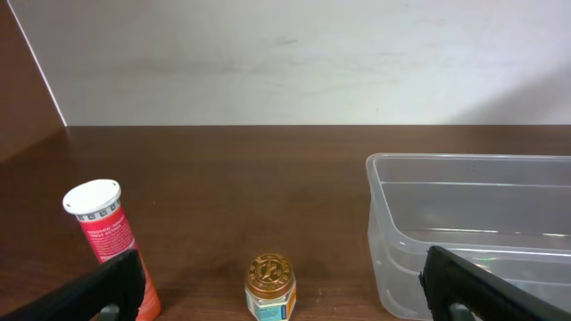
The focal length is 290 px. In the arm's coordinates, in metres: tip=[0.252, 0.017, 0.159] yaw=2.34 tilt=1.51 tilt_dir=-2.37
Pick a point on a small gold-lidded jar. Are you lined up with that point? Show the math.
Small gold-lidded jar: pixel (269, 285)
Spot straight below the gripper: below the picture
Gap right in the picture ~ -0.016 m
Gap up in the picture ~ 0.087 m
Picture right, in the arm's axes = (cos(yaw), sin(yaw)) = (cos(2.34), sin(2.34)) = (-0.696, 0.718)
Picture up, in the arm's axes = (-sin(yaw), cos(yaw)) = (-0.718, -0.696)
Move = gap right * picture right + gap up * picture up = -0.016 * (-0.696, 0.718) + 0.087 * (-0.718, -0.696) = (-0.051, -0.072) m
Target = tip + move = (0.252, 0.017) + (-0.051, -0.072) = (0.201, -0.055) m
Distance to move = sqrt((-0.051)**2 + (-0.072)**2) = 0.088 m
Lined up (within 0.02 m)? 0.088 >= 0.02, so no
